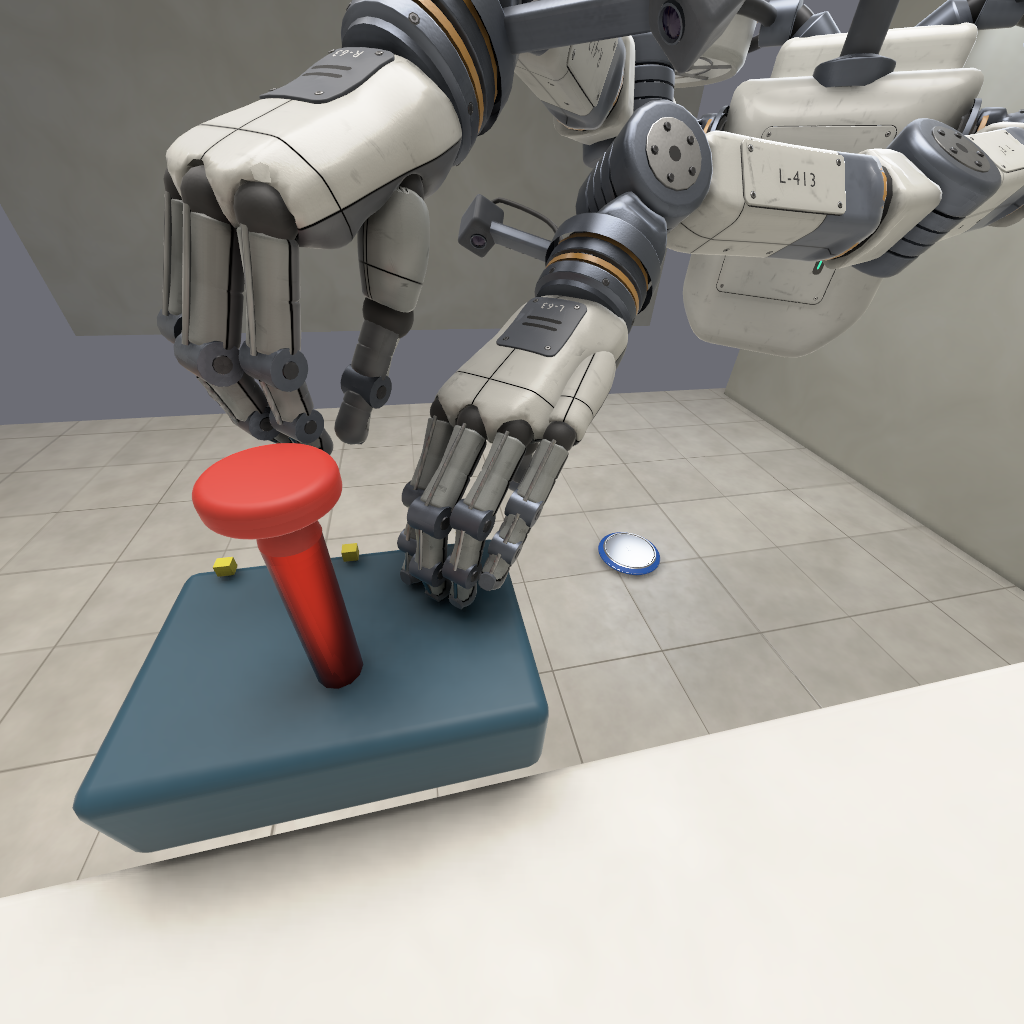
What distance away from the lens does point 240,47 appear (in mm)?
2744

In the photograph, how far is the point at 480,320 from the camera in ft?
13.411

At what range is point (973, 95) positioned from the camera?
0.436 meters

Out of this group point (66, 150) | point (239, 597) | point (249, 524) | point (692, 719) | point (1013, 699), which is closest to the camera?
point (249, 524)

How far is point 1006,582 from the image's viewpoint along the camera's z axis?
1630 mm

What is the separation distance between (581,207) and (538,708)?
0.283m

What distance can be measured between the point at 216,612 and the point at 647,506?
6.172 feet

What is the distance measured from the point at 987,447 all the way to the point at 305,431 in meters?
2.467

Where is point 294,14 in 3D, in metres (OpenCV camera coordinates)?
(-1.400, -3.202, 2.710)

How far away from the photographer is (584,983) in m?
0.156

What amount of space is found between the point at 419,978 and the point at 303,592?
0.149 metres

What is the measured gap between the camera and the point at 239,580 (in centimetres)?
23.0

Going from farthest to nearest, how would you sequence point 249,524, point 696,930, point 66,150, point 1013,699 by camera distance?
point 66,150 → point 1013,699 → point 696,930 → point 249,524

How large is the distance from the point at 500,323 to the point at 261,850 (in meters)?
4.440

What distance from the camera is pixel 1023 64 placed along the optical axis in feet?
4.794

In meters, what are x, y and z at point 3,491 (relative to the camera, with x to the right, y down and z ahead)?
(-2.205, -0.089, 1.825)

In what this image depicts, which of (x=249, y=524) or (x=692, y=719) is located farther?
(x=692, y=719)

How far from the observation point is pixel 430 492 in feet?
0.622

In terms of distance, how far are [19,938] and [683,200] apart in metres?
0.434

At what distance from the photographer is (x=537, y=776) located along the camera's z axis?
0.210m

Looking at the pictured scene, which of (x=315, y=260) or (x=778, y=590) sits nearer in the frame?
(x=778, y=590)

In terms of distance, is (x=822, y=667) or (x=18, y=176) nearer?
(x=822, y=667)

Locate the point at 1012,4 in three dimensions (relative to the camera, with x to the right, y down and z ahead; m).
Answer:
(0.575, -0.583, 0.484)
